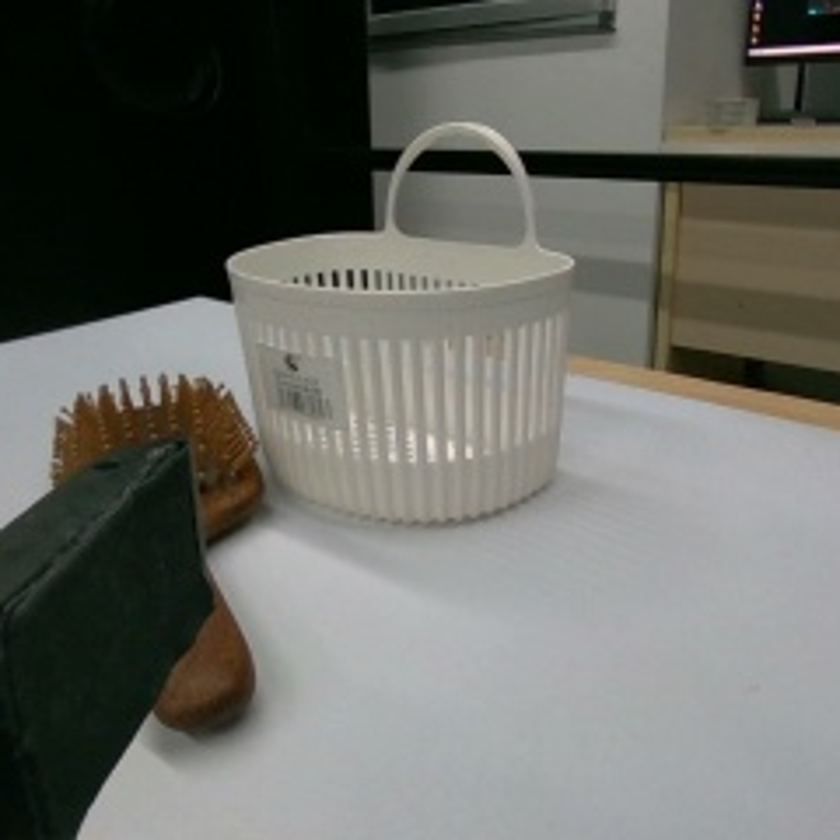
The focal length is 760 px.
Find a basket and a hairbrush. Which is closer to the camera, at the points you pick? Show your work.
Basket: pixel (404, 379), depth ≈ 29.5 cm
Hairbrush: pixel (208, 673), depth ≈ 20.8 cm
Comparison: 20.8 < 29.5
Closer to the camera: hairbrush
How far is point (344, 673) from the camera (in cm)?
23.7
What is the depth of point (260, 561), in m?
0.298
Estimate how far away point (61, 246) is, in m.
1.043
